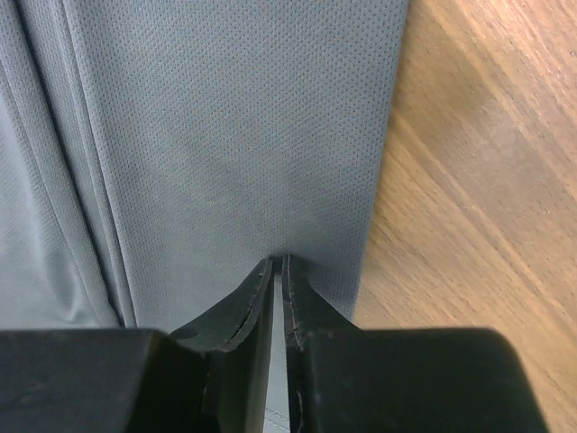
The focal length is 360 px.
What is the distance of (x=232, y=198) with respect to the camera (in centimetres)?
13.7

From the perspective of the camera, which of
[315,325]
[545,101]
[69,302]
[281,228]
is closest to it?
[315,325]

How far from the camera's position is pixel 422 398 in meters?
0.030

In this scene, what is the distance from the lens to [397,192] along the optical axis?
12.5 centimetres

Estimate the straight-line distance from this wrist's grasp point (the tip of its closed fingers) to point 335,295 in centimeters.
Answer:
2.8

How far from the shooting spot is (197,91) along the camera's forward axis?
0.118 metres

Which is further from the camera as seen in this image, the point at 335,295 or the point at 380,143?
the point at 335,295

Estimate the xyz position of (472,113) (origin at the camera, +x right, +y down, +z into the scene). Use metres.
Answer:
(0.056, -0.032, 0.108)

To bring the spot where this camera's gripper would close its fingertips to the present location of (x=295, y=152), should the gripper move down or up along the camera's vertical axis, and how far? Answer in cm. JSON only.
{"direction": "up", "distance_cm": 4.2}

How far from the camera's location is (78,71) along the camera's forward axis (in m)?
0.122

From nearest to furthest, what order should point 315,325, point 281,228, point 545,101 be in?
point 315,325 → point 545,101 → point 281,228

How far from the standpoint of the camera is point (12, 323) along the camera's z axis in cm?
20.8

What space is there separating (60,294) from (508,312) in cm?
21.1

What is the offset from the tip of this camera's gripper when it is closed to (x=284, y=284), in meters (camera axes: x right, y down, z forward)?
(0.003, 0.001, -0.039)

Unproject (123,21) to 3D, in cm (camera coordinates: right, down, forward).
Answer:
(-5.3, -6.2, 11.1)

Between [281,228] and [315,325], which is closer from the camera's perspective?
[315,325]

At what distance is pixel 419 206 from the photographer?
0.412 ft

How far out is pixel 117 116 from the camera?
0.419ft

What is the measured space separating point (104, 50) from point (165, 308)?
4.59 inches

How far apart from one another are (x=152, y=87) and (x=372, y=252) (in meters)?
0.100

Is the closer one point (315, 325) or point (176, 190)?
point (315, 325)

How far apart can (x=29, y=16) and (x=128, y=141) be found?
0.155 ft

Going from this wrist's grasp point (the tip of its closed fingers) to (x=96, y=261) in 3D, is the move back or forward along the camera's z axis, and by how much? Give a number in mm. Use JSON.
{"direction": "forward", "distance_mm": 20}

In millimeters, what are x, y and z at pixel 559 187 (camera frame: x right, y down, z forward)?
(86, -10, 112)

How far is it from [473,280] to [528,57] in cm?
7.8

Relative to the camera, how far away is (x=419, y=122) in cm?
11.2

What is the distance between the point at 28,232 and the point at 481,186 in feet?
0.634
